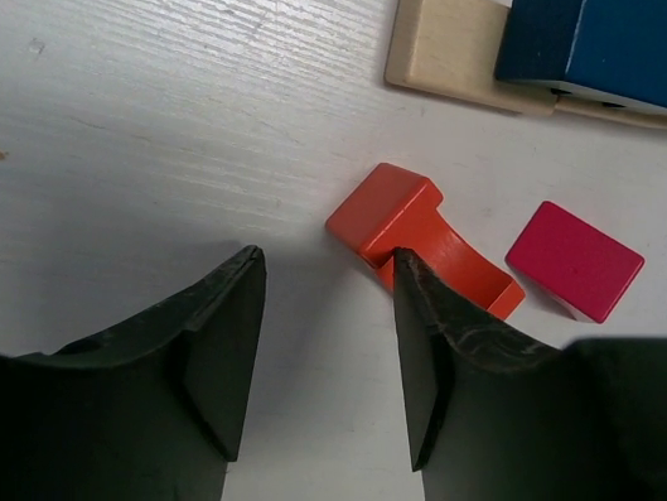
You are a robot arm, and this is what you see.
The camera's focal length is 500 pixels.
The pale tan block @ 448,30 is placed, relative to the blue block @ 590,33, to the left in this shot.
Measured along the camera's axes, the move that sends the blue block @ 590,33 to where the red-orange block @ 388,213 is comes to 52 mm left, 48 mm down and 14 mm forward.
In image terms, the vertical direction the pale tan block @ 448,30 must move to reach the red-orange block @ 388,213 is down.
